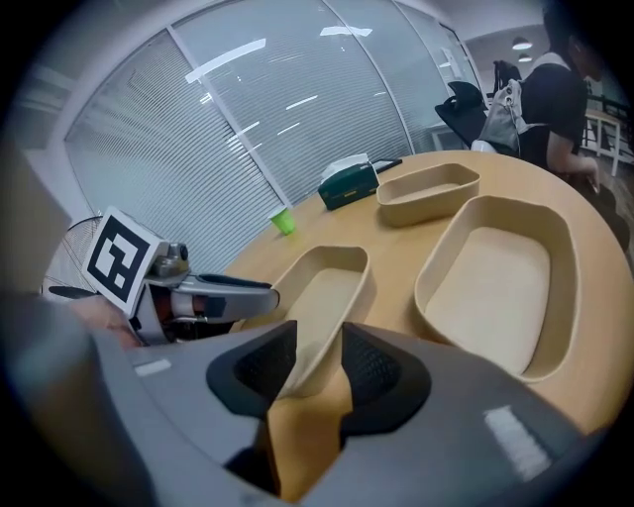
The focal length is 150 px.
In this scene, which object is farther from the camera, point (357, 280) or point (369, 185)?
point (369, 185)

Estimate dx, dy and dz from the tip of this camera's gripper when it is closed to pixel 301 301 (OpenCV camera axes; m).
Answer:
(-0.018, 0.019, 0.097)

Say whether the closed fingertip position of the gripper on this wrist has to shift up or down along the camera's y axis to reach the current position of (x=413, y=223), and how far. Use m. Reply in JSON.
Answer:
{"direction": "up", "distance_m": 0.095}

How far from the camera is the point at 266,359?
70mm

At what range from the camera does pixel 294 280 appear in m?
0.207

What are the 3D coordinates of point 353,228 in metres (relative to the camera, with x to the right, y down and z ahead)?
(0.068, -0.045, 0.294)

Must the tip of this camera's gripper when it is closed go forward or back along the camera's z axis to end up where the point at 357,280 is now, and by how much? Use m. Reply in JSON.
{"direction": "forward", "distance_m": 0.076}

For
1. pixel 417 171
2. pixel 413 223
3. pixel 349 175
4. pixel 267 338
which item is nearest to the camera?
pixel 267 338

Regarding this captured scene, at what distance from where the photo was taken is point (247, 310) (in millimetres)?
134

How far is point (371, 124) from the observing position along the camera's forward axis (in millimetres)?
814

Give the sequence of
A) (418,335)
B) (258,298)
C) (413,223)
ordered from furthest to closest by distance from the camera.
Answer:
(413,223)
(258,298)
(418,335)

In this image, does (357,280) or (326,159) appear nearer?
(357,280)

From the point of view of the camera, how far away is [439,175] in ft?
0.745

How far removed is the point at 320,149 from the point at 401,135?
0.704m

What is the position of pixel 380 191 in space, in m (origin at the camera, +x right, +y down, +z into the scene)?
(0.120, -0.115, 0.270)

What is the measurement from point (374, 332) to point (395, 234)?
0.176 metres

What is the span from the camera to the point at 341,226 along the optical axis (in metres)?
0.328

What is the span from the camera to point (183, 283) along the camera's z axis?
0.106 metres

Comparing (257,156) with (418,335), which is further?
(257,156)

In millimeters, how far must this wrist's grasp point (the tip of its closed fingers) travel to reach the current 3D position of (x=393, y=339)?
60

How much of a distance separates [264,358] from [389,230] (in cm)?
23.6

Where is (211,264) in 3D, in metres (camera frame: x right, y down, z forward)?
(-0.640, 0.086, 0.772)

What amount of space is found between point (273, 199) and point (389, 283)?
2.590 feet

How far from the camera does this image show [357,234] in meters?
0.272

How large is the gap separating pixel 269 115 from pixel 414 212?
0.906 m

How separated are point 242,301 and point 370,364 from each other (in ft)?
0.396

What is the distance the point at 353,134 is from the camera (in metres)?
0.808
